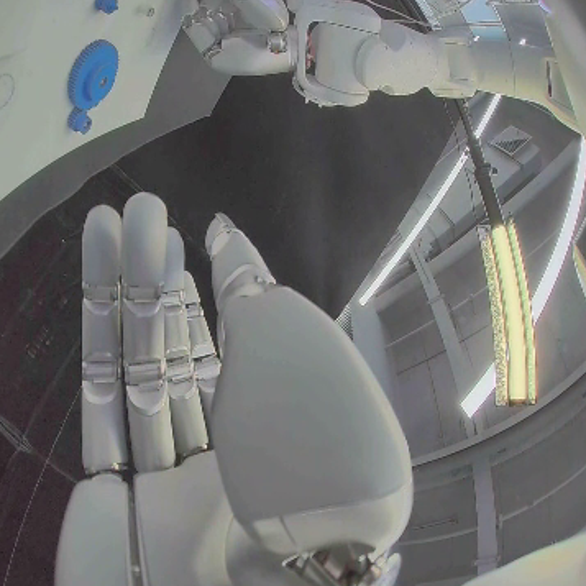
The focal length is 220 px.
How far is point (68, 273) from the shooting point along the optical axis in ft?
1.518

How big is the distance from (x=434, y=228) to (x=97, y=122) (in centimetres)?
360.9

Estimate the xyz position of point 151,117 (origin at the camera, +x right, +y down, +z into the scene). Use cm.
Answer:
(-23.6, -26.1, 29.7)

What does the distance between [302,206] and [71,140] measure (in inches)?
34.72

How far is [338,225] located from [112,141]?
953 millimetres

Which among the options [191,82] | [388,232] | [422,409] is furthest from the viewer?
[422,409]

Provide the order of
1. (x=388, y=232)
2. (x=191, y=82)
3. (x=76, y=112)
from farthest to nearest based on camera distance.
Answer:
(x=388, y=232) → (x=191, y=82) → (x=76, y=112)

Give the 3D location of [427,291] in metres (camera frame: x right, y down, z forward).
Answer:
(1.526, -0.036, 2.308)

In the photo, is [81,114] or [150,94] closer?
[81,114]

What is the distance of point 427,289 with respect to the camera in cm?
231.2

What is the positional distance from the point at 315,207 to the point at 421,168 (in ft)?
1.884

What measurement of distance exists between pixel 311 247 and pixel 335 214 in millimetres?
174

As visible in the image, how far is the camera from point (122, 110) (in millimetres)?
205

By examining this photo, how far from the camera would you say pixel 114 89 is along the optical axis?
0.164 meters

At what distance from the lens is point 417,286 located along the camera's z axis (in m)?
2.805

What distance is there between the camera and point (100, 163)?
226 millimetres

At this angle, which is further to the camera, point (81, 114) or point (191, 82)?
point (191, 82)

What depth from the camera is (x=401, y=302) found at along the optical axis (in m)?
2.962

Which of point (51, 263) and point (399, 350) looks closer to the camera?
point (51, 263)

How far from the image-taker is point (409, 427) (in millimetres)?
2194

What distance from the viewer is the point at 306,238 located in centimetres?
105.7

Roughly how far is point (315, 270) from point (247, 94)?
730mm

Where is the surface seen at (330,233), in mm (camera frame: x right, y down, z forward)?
(185, -227, 1063)
